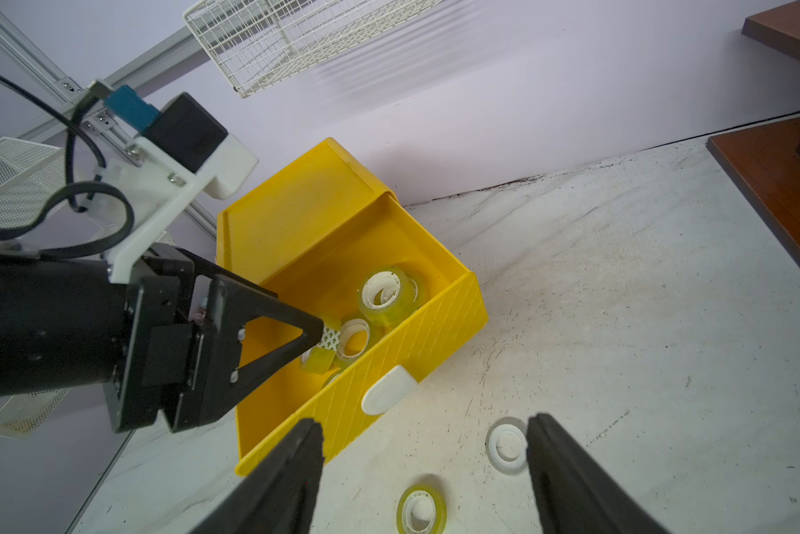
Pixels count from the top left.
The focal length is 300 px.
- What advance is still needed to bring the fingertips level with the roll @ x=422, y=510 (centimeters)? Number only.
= 10.5
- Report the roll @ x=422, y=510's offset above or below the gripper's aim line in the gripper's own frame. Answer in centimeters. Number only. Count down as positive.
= 26.4
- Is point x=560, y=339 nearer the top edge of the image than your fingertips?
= yes
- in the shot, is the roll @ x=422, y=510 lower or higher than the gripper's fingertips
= lower
